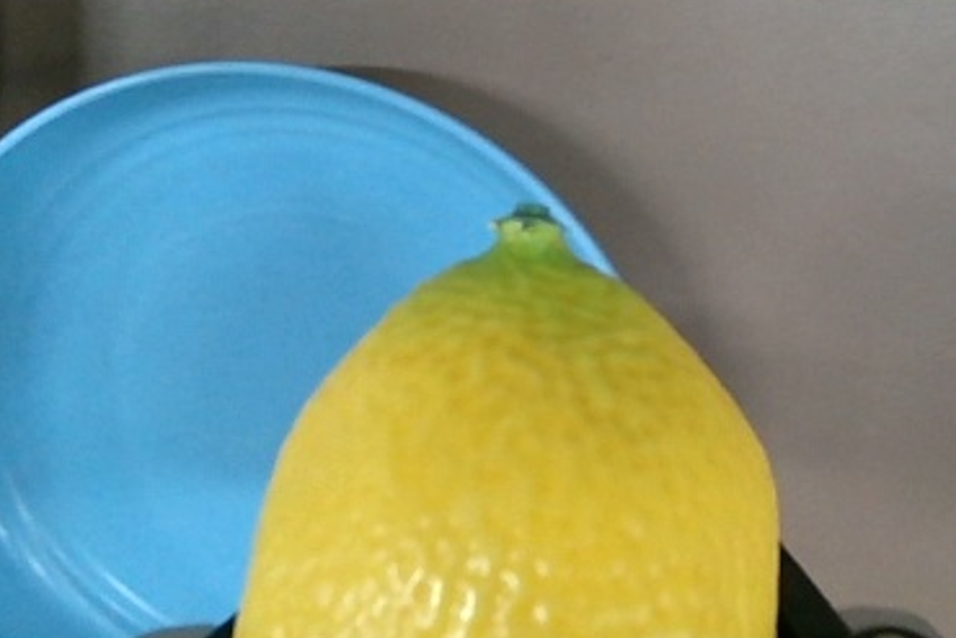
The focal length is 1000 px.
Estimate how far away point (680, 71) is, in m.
0.25
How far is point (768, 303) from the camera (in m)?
0.26
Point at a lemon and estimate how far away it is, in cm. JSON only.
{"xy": [515, 559], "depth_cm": 9.7}
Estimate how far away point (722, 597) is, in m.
0.10
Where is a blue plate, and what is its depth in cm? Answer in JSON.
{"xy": [135, 288], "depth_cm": 25.3}
